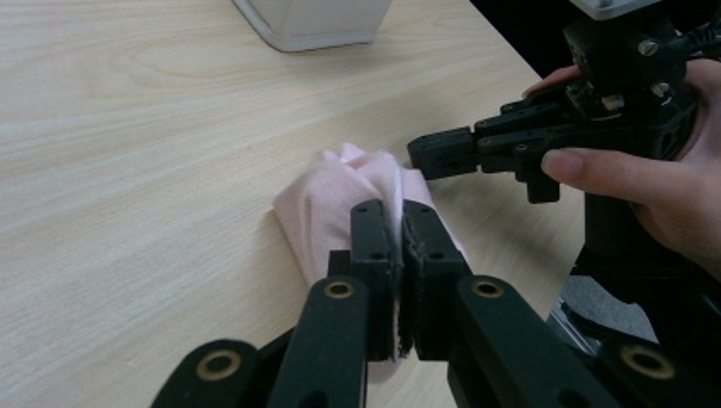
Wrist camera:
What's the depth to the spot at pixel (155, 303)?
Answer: 13.8 cm.
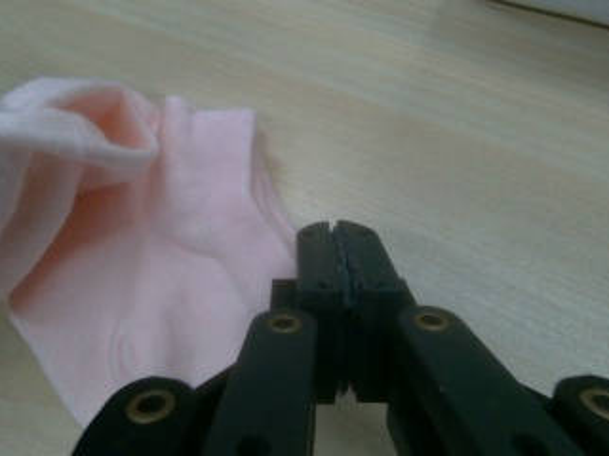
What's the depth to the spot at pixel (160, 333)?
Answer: 9.8 cm.
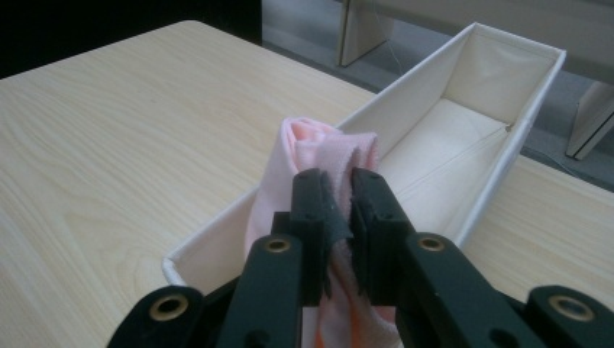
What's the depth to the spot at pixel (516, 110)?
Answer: 35.9 cm.
